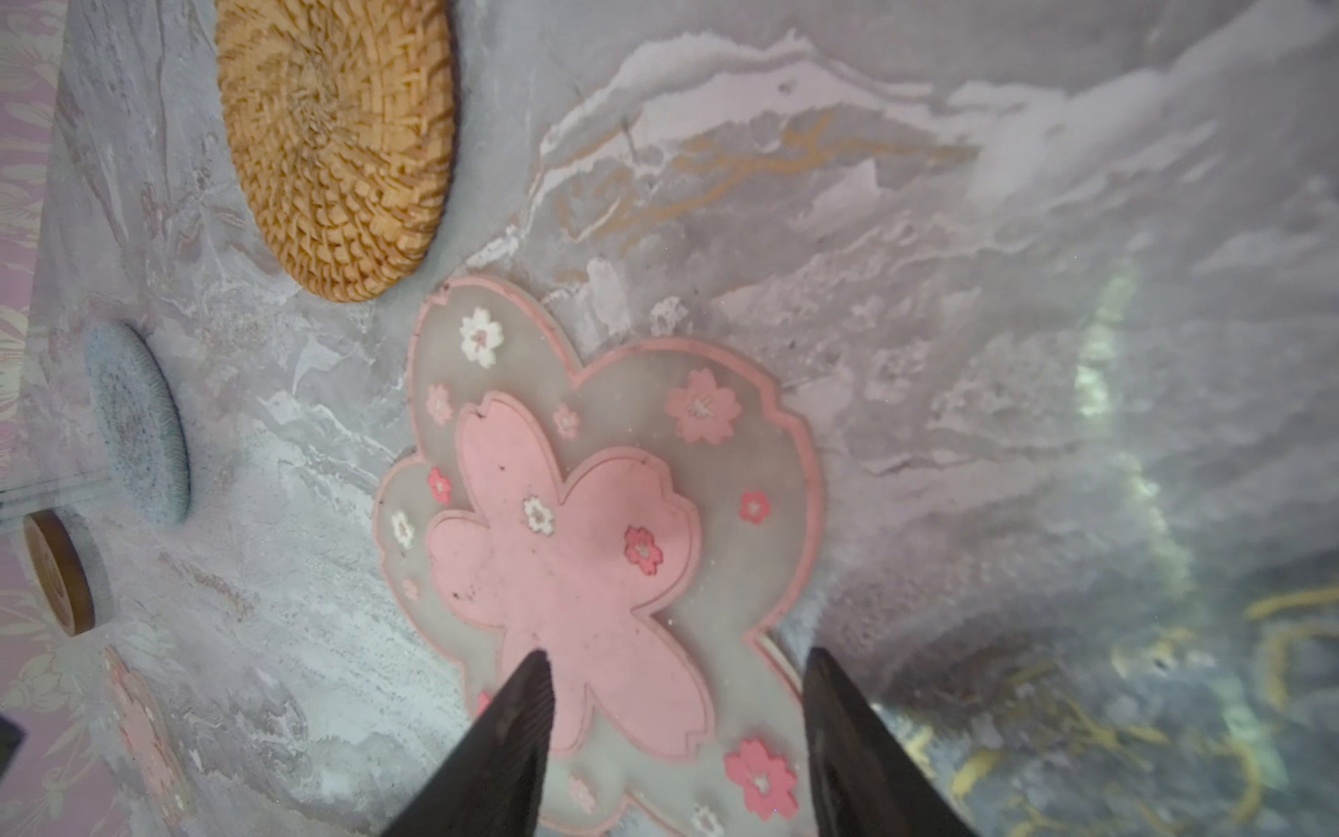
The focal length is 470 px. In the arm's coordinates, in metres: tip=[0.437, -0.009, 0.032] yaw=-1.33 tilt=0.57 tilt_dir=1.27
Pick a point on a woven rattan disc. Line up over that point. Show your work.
Woven rattan disc: pixel (337, 85)
Where the gripper would land: (697, 635)
Error right in the image: about -0.103 m
Error up in the image: about 0.122 m
Image right, in the arm's axes = (cos(yaw), sin(yaw)) = (cos(-1.33), sin(-1.33)) = (0.238, -0.971)
Image up, in the arm's axes = (-sin(yaw), cos(yaw)) = (0.971, 0.238)
Move = error right * image right + error up * image up = -0.103 * (0.238, -0.971) + 0.122 * (0.971, 0.238) = (0.094, 0.129) m
Target = tip + move = (0.437, -0.009) + (0.094, 0.129) = (0.531, 0.120) m
Length of the move = sqrt(0.094^2 + 0.129^2) = 0.160 m
Lined up before moving (within 0.02 m)? 0.160 >= 0.02, so no
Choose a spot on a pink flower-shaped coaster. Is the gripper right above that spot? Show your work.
Pink flower-shaped coaster: pixel (597, 521)
Where the gripper would land: (697, 635)
Error right in the image: about -0.027 m
Error up in the image: about 0.020 m
Image right, in the arm's axes = (cos(yaw), sin(yaw)) = (cos(-1.33), sin(-1.33)) = (0.238, -0.971)
Image up, in the arm's axes = (-sin(yaw), cos(yaw)) = (0.971, 0.238)
Move = error right * image right + error up * image up = -0.027 * (0.238, -0.971) + 0.020 * (0.971, 0.238) = (0.013, 0.031) m
Target = tip + move = (0.437, -0.009) + (0.013, 0.031) = (0.450, 0.022) m
Length of the move = sqrt(0.013^2 + 0.031^2) = 0.034 m
Lined up (within 0.02 m)? 0.034 >= 0.02, so no
